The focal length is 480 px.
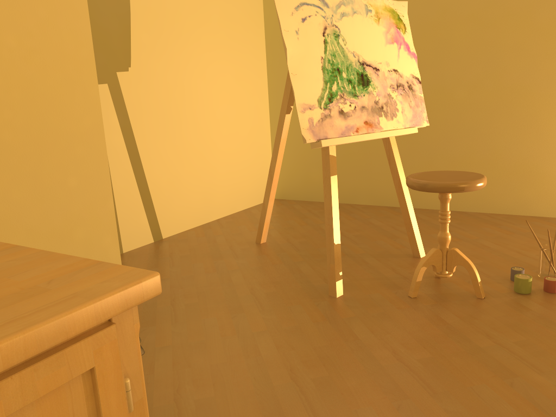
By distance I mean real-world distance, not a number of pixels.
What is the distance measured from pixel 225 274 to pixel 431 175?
47.9 inches

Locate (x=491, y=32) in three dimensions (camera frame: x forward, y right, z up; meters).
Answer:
(3.43, 1.52, 1.26)

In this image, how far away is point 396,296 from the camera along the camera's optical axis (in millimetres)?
2251

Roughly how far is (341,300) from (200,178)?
1911mm

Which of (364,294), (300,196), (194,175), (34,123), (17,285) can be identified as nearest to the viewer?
(17,285)

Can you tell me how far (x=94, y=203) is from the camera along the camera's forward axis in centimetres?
133

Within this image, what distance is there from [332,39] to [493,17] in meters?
1.77

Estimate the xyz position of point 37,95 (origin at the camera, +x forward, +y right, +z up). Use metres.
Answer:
(1.17, -0.59, 0.27)

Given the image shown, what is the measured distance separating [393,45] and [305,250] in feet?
4.29

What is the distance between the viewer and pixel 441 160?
381cm

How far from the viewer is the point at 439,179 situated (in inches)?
87.8

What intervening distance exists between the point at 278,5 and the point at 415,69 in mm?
1040

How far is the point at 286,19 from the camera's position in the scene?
6.94 feet

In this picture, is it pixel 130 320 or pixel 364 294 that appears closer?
pixel 130 320

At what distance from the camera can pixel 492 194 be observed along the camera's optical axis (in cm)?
366

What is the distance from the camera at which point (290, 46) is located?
6.89 feet

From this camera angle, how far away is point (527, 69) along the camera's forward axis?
132 inches

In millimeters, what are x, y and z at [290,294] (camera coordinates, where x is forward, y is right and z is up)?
(2347, 62, -419)

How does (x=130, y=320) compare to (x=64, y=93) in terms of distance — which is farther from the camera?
(x=64, y=93)

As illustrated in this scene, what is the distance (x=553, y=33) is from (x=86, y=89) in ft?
10.5

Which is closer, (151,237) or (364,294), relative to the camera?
(364,294)

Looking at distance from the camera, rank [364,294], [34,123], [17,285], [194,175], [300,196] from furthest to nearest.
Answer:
[300,196], [194,175], [364,294], [34,123], [17,285]

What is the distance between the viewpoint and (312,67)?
220cm
